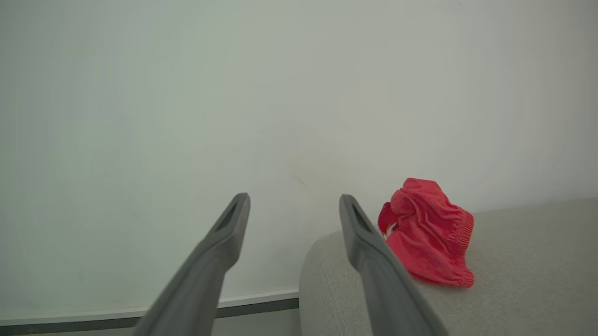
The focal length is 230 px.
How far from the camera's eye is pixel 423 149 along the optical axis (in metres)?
0.62

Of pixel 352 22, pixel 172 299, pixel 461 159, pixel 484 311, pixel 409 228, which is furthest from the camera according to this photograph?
pixel 461 159

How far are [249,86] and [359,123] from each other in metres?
0.29

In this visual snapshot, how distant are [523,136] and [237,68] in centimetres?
82.6

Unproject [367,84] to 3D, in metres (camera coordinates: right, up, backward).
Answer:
(0.177, 0.254, -0.554)

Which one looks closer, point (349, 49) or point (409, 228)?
point (409, 228)

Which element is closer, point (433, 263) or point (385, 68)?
point (433, 263)

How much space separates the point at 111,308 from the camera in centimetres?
66.6

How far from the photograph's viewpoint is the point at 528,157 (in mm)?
658

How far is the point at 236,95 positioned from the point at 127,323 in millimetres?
759

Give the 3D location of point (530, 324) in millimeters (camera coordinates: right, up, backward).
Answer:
(271, -159, -238)

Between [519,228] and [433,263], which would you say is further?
[519,228]

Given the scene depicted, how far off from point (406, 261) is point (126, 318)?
83.1cm

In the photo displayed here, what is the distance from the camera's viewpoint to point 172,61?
49.4 centimetres

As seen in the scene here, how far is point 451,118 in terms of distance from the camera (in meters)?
0.60

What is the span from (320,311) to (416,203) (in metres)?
0.23

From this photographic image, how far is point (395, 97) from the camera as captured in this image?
1.867 ft

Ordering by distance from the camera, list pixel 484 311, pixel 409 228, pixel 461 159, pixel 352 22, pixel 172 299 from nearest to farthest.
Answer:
pixel 172 299
pixel 484 311
pixel 409 228
pixel 352 22
pixel 461 159

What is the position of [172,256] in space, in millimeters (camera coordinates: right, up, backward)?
(-351, -200, -638)

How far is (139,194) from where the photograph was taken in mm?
573

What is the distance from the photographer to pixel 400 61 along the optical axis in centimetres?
54.4

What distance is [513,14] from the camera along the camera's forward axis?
528mm

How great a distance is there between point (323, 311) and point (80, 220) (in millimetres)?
654
